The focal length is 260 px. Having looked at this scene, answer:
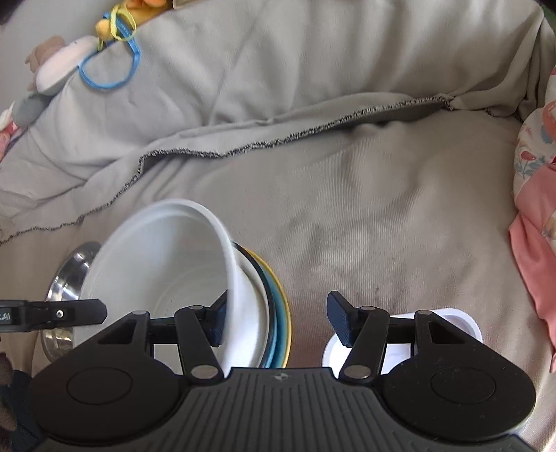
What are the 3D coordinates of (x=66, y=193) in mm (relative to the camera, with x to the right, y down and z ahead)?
(-664, -126, 585)

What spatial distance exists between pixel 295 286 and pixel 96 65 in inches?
22.42

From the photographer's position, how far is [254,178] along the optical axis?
0.341 m

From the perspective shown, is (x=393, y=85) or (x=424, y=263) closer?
(x=424, y=263)

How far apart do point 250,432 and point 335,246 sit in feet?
0.715

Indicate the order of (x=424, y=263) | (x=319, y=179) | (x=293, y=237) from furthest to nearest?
1. (x=319, y=179)
2. (x=293, y=237)
3. (x=424, y=263)

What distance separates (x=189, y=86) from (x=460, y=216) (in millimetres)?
455

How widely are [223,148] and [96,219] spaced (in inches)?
12.19

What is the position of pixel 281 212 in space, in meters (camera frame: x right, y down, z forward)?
(0.000, -0.025, 0.291)

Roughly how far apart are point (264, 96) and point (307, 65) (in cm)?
9.3

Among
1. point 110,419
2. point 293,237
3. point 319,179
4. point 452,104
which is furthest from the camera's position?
point 452,104

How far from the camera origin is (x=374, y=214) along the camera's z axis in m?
0.254

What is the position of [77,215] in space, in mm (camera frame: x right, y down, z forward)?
(-504, -49, 491)

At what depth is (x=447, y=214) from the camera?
0.229 metres

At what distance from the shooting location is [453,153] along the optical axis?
0.903 ft

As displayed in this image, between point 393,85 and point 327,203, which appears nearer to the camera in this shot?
point 327,203

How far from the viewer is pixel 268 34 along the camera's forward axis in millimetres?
318

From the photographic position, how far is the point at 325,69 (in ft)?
1.175

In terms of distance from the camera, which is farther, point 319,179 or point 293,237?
point 319,179

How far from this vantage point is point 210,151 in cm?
39.4

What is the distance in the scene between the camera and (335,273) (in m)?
0.231

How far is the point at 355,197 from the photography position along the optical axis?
0.273 m

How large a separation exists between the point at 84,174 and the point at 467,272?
78.2cm
